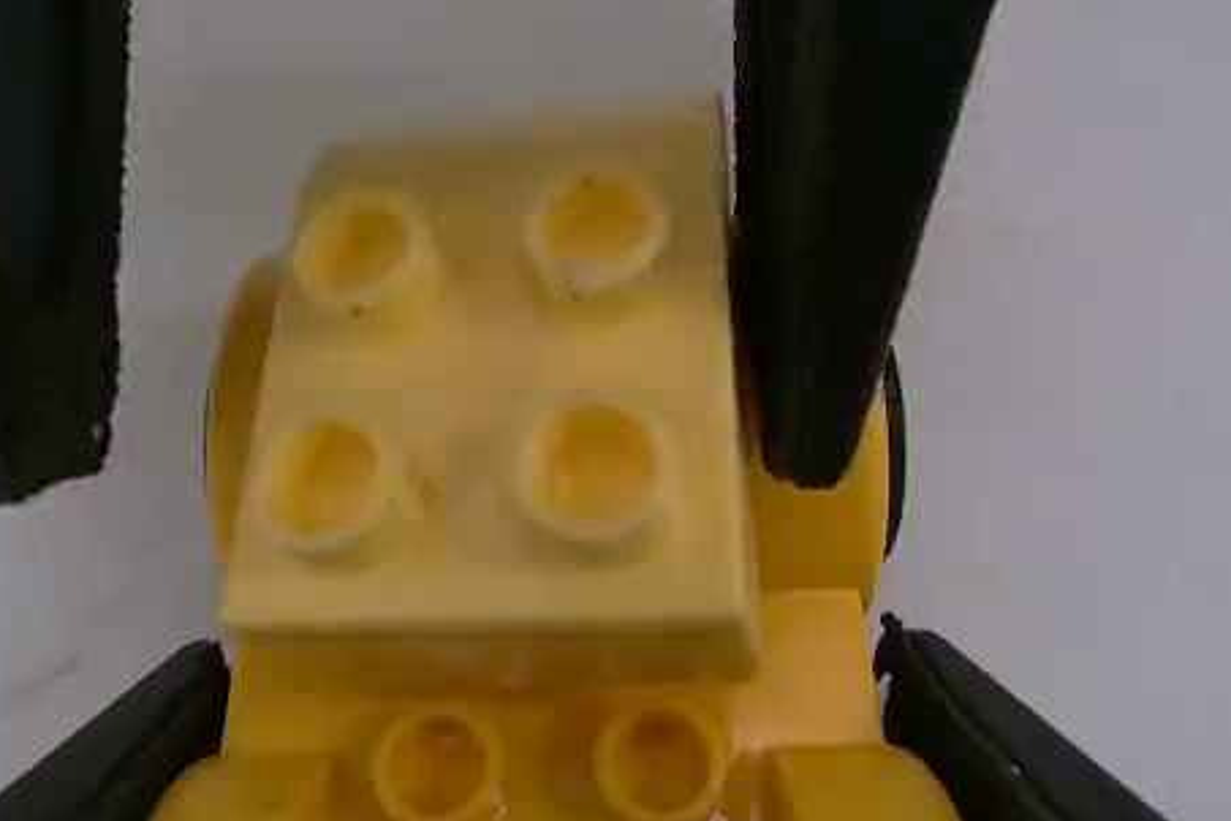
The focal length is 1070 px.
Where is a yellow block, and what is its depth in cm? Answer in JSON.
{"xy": [493, 485], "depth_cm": 7.1}
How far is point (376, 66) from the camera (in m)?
0.154
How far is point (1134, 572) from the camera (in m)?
0.109
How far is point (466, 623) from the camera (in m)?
0.069
